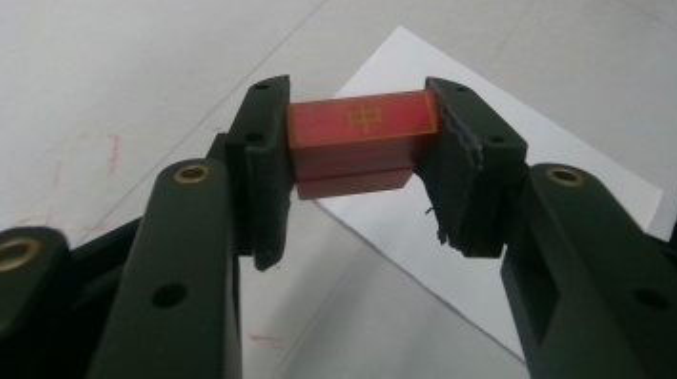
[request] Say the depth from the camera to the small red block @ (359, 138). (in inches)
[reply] 3.8 in
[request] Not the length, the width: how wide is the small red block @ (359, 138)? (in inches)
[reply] 1.4 in
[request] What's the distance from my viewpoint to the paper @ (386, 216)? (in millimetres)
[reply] 178 mm
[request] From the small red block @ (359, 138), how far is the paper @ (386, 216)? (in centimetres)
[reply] 8.9 cm
